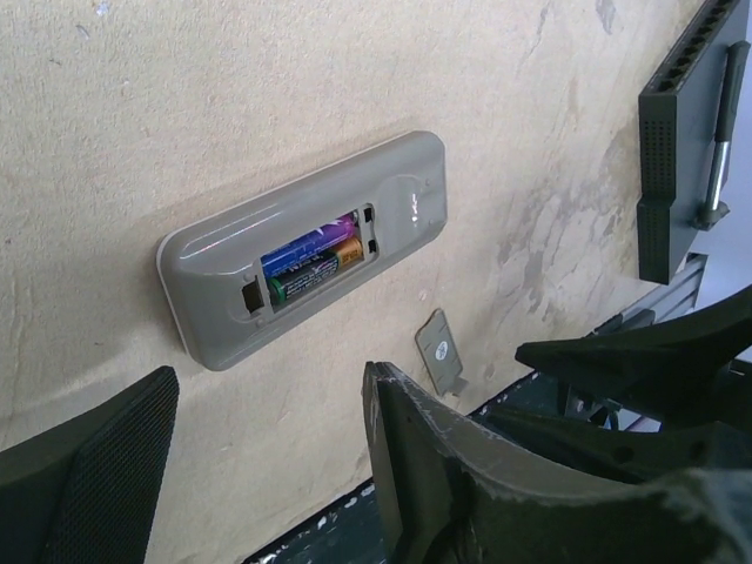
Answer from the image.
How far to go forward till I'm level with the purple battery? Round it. 2 inches
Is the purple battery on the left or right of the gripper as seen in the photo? Right
